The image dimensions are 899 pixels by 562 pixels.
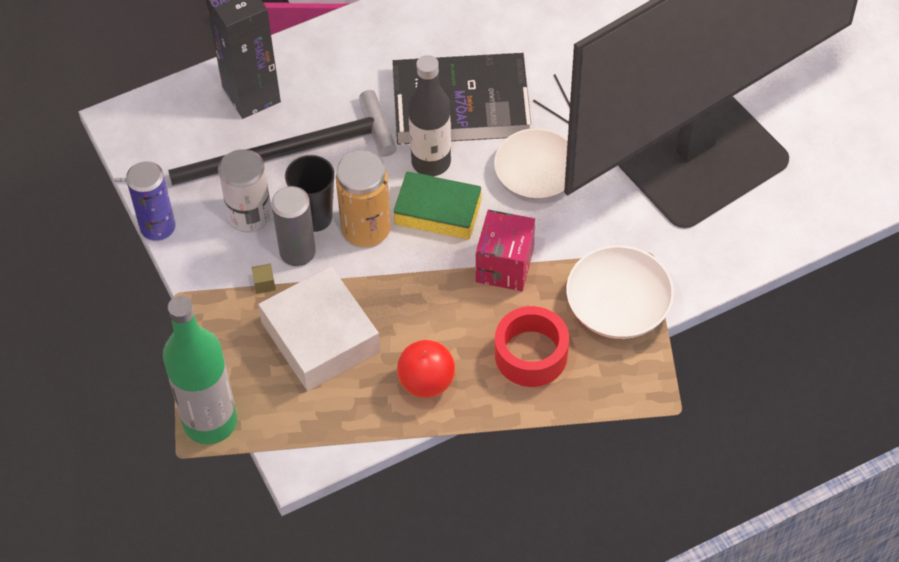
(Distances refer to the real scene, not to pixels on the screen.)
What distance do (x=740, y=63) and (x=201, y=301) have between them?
836 mm

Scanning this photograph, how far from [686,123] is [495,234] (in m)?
0.32

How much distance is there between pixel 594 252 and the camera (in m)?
2.67

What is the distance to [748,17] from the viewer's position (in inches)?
100.61

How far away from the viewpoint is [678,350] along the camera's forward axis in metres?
3.38

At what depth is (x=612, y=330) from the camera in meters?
2.64

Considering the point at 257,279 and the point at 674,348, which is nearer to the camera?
the point at 257,279

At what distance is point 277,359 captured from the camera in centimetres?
263.5

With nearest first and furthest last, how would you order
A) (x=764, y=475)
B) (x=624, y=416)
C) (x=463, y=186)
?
(x=624, y=416)
(x=463, y=186)
(x=764, y=475)

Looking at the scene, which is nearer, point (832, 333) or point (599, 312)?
point (599, 312)

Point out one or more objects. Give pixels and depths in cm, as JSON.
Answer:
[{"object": "cup", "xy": [315, 185], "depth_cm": 273.8}, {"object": "bottle", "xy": [198, 377], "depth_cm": 240.9}]

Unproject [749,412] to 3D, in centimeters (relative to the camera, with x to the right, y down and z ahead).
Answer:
(53.1, 23.1, 331.7)

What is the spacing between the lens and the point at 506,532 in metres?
3.20

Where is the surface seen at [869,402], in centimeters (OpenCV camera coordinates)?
(74.3, 21.6, 332.3)

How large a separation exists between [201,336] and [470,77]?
69.7 cm

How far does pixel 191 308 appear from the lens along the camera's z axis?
2.33 meters

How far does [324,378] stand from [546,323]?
1.042 feet

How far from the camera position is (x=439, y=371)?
100.24 inches
